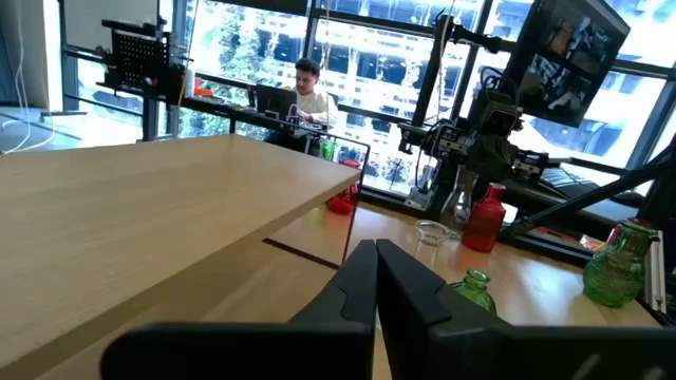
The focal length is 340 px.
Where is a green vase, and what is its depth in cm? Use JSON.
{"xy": [614, 274], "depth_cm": 52.4}
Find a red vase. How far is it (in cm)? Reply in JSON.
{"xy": [482, 230], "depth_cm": 63.4}
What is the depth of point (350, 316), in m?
0.060
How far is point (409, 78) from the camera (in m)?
3.018
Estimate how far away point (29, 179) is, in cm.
20.6
